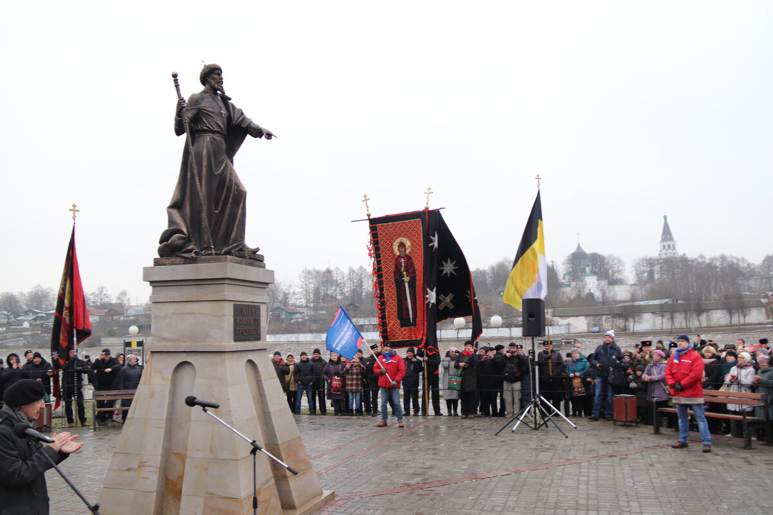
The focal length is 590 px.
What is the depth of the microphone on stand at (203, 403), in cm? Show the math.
Edge pixels: (185, 399), (218, 407)
Real size ≈ 30.5 cm
Apparent size = sqrt((218 - 185)^2 + (407 - 399)^2) = 34 px
Distance = focal length * real size / apparent size = 590 * 30.5 / 34 = 529.3 cm
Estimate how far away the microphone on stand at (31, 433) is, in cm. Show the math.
Edge pixels: (13, 431), (53, 439)
Real size ≈ 24.9 cm
Apparent size = sqrt((53 - 13)^2 + (439 - 431)^2) = 41 px
Distance = focal length * real size / apparent size = 590 * 24.9 / 41 = 358.3 cm
